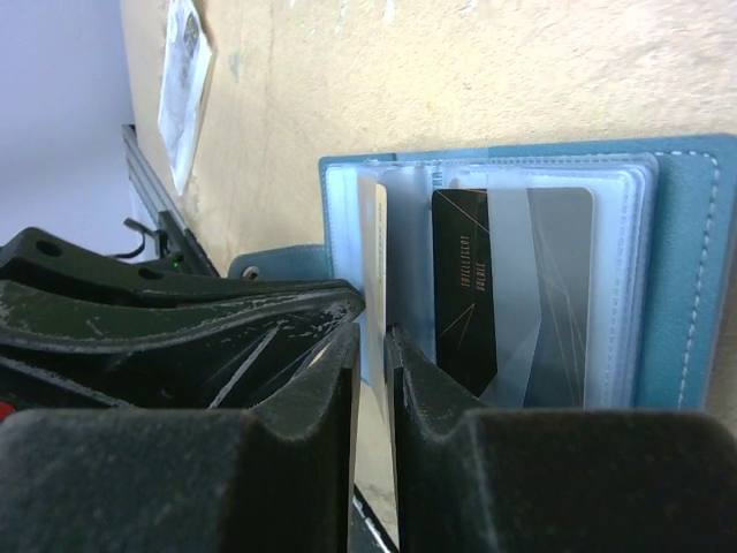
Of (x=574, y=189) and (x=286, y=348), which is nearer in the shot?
(x=574, y=189)

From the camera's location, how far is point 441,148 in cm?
14.6

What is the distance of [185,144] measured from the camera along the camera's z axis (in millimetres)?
372

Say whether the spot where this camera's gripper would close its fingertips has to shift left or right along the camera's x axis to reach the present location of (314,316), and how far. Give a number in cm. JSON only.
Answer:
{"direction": "left", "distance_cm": 2.3}

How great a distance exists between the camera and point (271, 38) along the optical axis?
223 millimetres

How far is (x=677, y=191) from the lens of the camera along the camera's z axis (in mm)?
88

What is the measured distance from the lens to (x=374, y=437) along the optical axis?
8.95 inches

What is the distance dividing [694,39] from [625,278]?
4.7 centimetres

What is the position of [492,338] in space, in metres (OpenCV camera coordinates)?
(0.033, 0.016, 0.127)

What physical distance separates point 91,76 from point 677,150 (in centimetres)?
65.1

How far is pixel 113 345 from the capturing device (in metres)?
0.137

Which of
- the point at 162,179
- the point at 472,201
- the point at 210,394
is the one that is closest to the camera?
the point at 472,201

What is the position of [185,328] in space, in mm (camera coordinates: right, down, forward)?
(-64, 16, 152)

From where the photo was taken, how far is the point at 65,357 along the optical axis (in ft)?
0.442

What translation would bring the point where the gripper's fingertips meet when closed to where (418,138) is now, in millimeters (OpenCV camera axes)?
(16, -65, 4)

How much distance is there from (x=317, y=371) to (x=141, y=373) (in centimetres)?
9.2

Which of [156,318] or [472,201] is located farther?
[156,318]

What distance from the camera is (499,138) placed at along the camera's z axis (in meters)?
0.127

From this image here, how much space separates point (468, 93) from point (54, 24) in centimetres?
57.8

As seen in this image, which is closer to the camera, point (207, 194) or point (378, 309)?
point (378, 309)

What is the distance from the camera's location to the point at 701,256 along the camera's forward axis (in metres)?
0.087

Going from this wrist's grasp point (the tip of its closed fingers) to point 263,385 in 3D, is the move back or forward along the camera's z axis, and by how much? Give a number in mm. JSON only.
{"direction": "forward", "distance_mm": 36}

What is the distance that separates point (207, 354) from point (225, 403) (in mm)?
24

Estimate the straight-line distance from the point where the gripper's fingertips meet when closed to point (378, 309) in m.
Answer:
0.012

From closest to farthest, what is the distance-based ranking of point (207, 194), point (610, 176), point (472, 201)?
point (610, 176)
point (472, 201)
point (207, 194)

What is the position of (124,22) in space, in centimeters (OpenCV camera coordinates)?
(-27.6, -28.5, 49.0)
